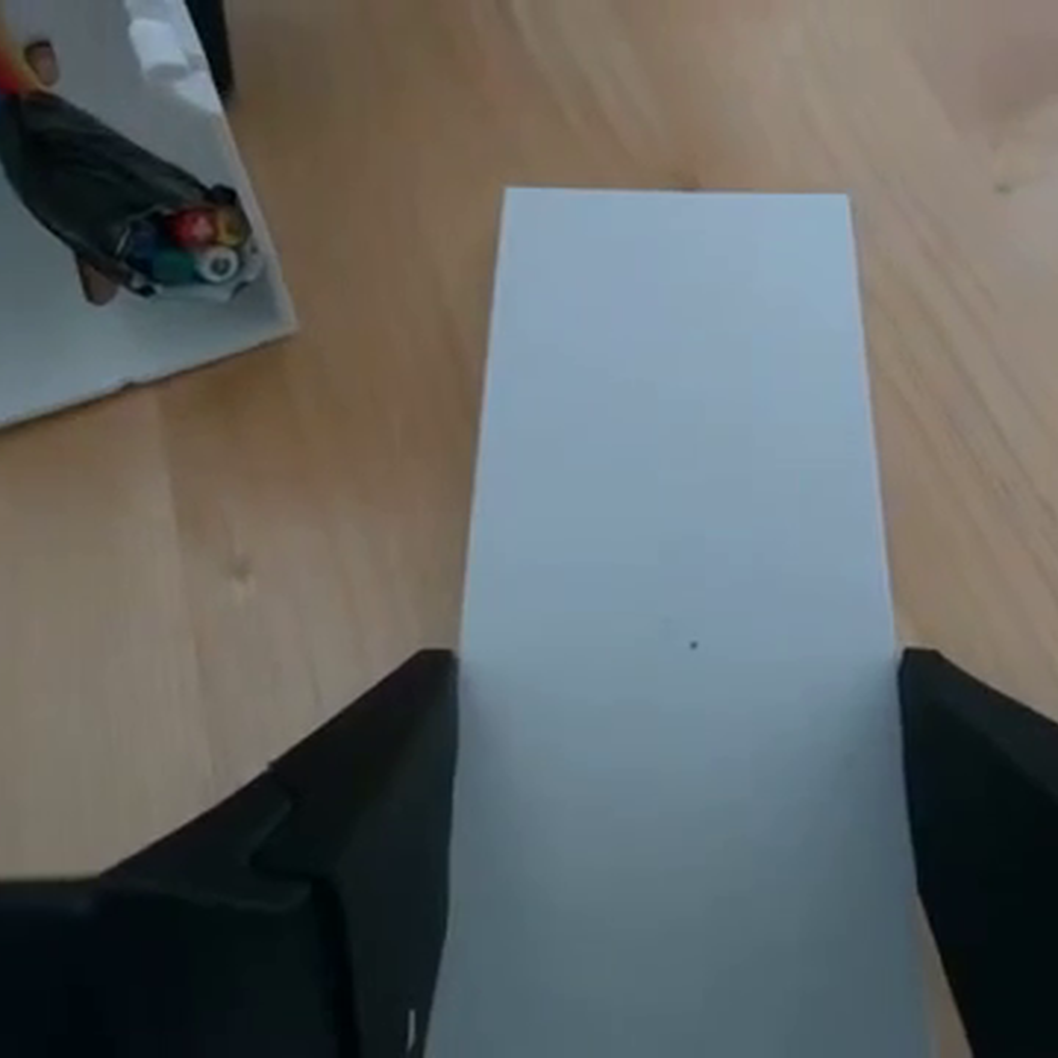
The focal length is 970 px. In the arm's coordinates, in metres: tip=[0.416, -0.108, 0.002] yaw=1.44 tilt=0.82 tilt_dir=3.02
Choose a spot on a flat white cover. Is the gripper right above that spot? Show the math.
Flat white cover: at (683, 533)
Where the gripper would land: (670, 705)
Offset right in the image ≈ 0.002 m
Offset up in the image ≈ 0.020 m
Image right, in the arm's axes = (cos(yaw), sin(yaw)) = (cos(1.44), sin(1.44)) = (0.130, 0.991)
Image up, in the arm's axes = (-sin(yaw), cos(yaw)) = (-0.991, 0.130)
Move = offset right × image right + offset up × image up = 0.002 × (0.130, 0.991) + 0.020 × (-0.991, 0.130) = (-0.020, 0.005) m
New position = tip + move = (0.416, -0.108) + (-0.020, 0.005) = (0.396, -0.103) m
Length of the move = √((-0.020)² + 0.005²) = 0.021 m
Lined up (within 0.02 m)? 0.021 ≥ 0.02, so no
